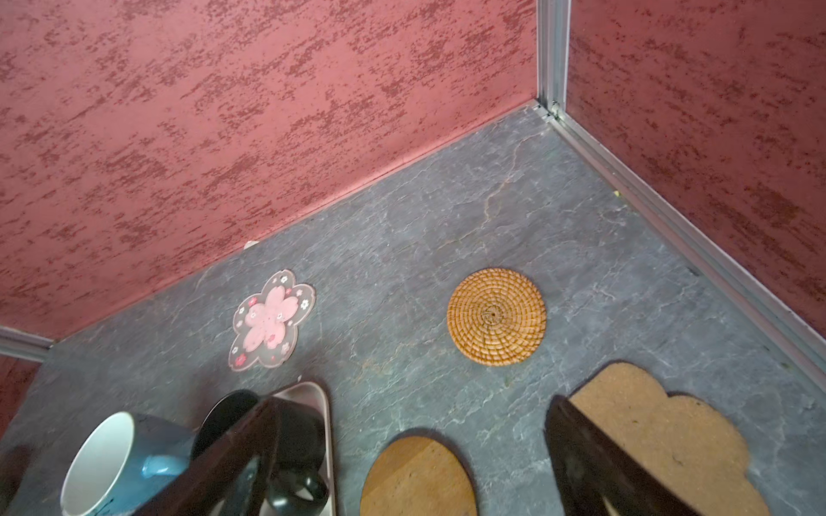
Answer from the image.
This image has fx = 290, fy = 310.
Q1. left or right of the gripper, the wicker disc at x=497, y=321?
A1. right

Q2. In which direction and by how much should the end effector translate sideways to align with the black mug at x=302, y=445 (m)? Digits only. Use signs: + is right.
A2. -0.108

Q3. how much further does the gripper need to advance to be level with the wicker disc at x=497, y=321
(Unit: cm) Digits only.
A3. 19.3

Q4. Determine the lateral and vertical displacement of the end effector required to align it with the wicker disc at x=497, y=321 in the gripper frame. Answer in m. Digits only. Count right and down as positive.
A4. [0.097, 0.118]

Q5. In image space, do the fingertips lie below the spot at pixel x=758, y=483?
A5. no

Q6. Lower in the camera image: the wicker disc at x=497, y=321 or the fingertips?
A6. the fingertips

